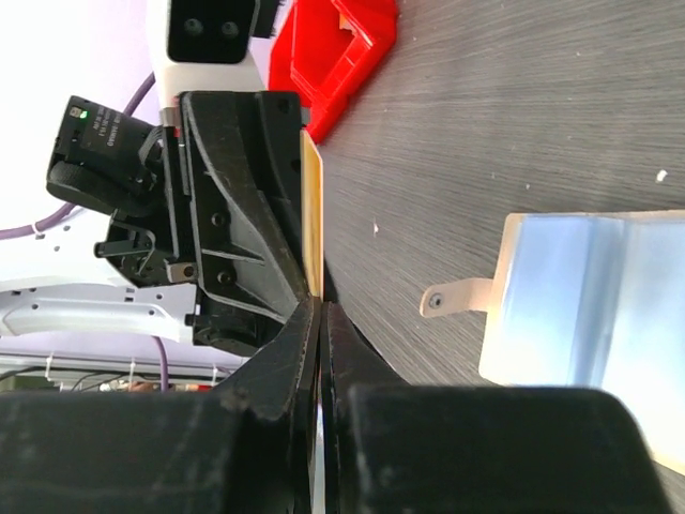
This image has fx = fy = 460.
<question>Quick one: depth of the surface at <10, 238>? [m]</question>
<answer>~0.364 m.</answer>
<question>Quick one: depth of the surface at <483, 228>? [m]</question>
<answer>~0.318 m.</answer>
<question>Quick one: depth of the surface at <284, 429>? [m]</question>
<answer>~0.044 m.</answer>
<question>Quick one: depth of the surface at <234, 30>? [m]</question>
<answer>~0.224 m.</answer>
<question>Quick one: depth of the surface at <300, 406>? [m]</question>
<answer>~0.067 m.</answer>
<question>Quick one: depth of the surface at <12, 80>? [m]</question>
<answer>~0.632 m.</answer>
